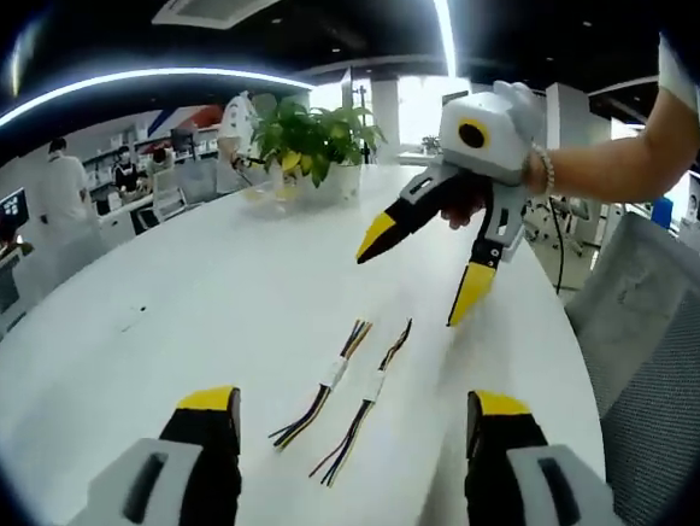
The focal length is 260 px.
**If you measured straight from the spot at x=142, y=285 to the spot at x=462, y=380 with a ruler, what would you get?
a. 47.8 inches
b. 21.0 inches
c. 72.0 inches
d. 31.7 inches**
b

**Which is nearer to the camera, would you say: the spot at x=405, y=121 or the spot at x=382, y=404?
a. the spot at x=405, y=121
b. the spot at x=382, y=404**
b

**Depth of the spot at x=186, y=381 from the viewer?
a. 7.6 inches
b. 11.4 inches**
a

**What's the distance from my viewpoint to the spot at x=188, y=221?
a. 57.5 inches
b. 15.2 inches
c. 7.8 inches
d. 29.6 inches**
d

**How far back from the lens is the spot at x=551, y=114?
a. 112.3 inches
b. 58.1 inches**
a

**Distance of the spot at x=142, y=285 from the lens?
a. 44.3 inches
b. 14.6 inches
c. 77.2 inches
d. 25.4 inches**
b

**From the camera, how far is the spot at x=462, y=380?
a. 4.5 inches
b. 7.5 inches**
b

